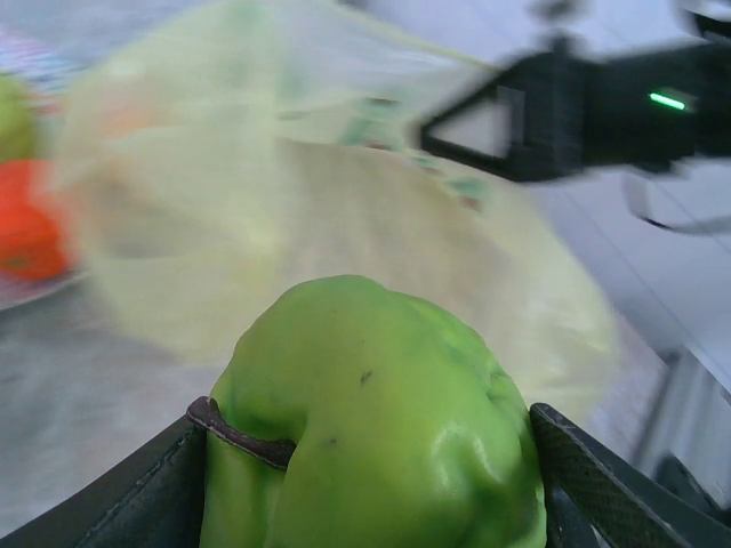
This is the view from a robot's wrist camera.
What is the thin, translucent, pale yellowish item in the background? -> A plastic bag
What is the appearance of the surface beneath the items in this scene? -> The items are on a plain grey surface.
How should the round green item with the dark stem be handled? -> It should be held with a gentle but secure grip so that it is neither bruised nor dropped.
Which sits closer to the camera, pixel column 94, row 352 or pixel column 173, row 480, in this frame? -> pixel column 173, row 480
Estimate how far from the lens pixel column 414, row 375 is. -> 7.3 cm
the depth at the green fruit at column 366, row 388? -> 7.2 cm
